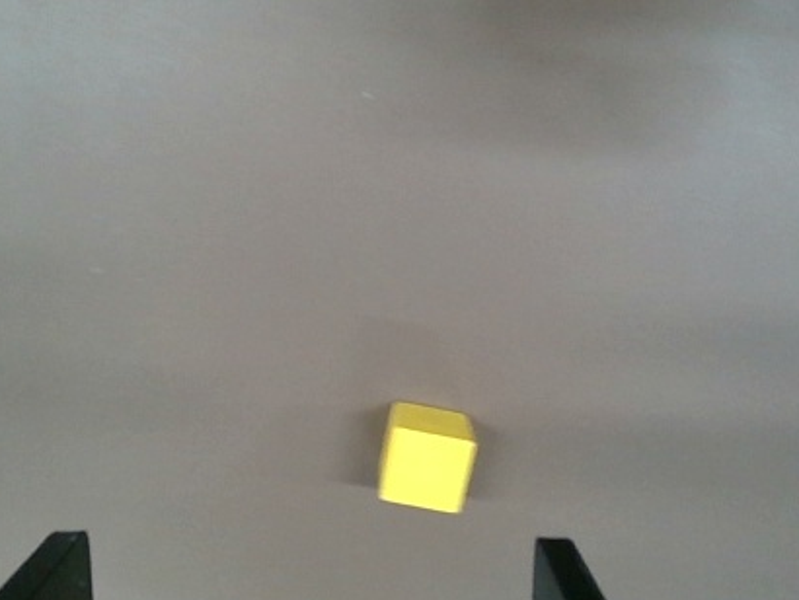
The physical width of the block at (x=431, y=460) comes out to 57 millimeters.
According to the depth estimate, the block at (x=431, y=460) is 465 millimeters from the camera.
